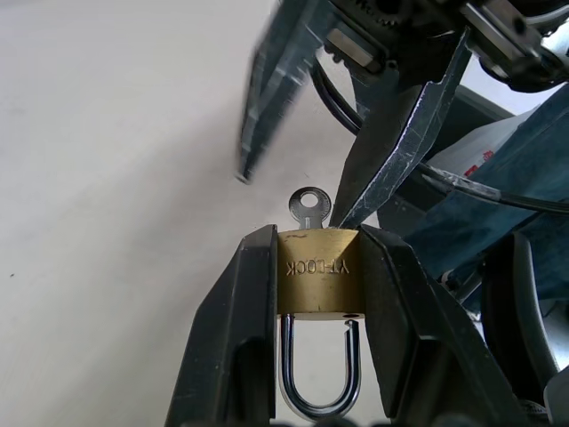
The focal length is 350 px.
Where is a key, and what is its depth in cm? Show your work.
Pixel: (310, 203)
Endpoints: (289, 208), (331, 208)
Apparent size = 331 - 289 = 42 px
Actual size ≈ 1.3 cm
Distance = focal length · actual size / apparent size = 350 · 1.3 / 42 = 10.8 cm
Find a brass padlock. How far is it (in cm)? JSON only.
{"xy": [320, 271], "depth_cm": 9.3}
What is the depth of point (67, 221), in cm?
22.9
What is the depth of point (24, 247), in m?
0.211
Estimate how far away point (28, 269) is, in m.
0.204
